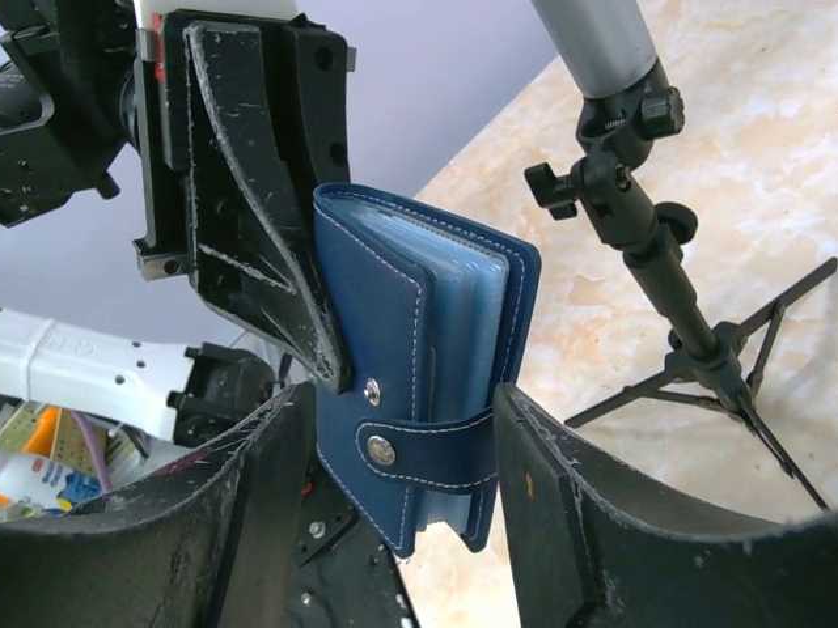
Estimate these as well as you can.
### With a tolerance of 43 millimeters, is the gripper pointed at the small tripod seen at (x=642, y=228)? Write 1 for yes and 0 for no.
0

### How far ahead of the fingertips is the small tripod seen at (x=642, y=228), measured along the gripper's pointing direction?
83 millimeters

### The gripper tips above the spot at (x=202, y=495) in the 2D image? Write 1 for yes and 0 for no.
1

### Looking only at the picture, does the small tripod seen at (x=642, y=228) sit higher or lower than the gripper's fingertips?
higher

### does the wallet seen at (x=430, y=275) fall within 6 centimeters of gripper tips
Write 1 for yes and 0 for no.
1

